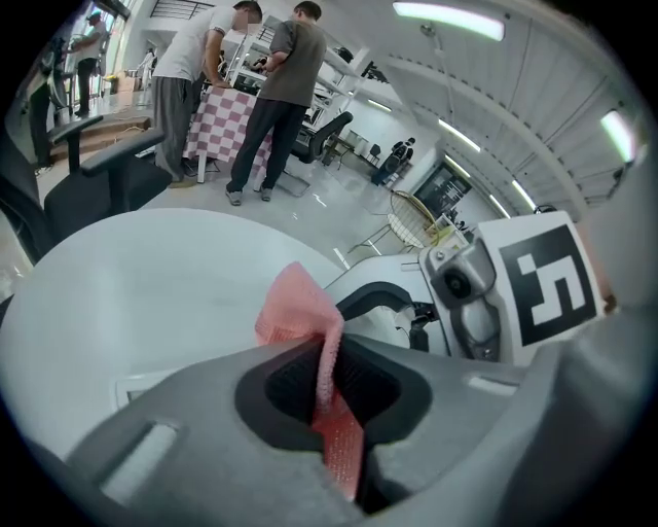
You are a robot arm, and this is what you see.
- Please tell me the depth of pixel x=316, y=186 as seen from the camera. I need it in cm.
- Approximately 212.0 centimetres.
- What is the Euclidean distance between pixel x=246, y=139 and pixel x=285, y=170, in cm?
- Approximately 123.0 centimetres.
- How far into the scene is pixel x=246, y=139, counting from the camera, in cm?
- Approximately 80.6 centimetres.
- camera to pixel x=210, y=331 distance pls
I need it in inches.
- Approximately 4.2 inches.
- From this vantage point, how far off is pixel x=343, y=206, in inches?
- Approximately 84.8 inches.
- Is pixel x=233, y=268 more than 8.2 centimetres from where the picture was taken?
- Yep.
